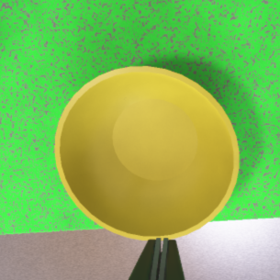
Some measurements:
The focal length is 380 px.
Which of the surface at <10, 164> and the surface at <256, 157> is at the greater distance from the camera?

My answer is the surface at <10, 164>.

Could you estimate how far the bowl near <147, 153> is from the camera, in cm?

Looks like 25.0 centimeters.

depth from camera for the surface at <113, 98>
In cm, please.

Its depth is about 23.4 centimeters.

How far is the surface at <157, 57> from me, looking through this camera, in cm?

Close to 23.1 centimeters.

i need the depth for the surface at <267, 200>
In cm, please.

Its depth is about 24.7 centimeters.

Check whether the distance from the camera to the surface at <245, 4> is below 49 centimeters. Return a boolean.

true

